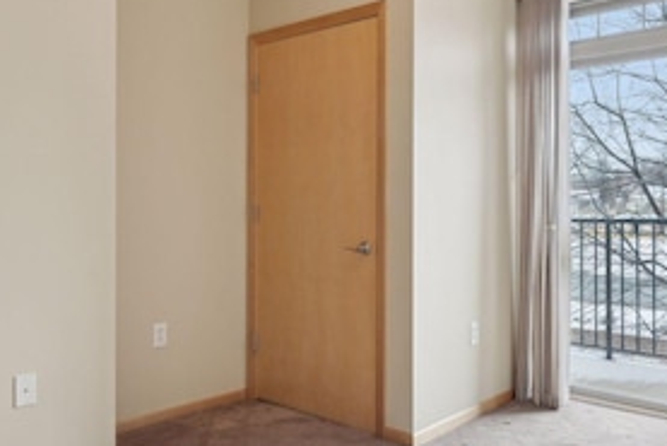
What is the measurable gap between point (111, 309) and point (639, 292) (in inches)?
111

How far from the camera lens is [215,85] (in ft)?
12.3

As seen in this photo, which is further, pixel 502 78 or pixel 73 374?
pixel 502 78

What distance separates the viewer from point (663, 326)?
3688 millimetres

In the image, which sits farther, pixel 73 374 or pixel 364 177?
pixel 364 177

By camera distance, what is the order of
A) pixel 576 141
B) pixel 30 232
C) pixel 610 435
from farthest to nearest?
pixel 576 141, pixel 610 435, pixel 30 232

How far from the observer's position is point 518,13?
12.0 feet

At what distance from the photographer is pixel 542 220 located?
11.7 feet

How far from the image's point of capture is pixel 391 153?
3.18 metres

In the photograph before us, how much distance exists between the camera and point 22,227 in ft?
8.42

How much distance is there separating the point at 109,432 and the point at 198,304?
0.96 metres

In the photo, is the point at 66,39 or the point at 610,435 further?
the point at 610,435

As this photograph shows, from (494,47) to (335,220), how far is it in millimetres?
1293

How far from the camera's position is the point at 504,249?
145 inches

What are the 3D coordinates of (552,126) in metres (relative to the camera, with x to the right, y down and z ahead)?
(1.20, -0.53, 3.51)

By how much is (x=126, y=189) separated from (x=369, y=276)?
4.18 feet

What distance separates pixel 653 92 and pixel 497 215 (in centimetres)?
105

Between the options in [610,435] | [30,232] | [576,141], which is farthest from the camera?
[576,141]

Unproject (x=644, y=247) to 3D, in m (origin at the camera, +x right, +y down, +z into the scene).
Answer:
(1.75, 0.13, 3.61)

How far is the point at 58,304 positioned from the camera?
2690mm

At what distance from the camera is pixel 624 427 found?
3229mm

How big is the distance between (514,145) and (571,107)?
0.40 m

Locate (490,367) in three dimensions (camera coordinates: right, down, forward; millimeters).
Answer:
(863, 774, 3605)
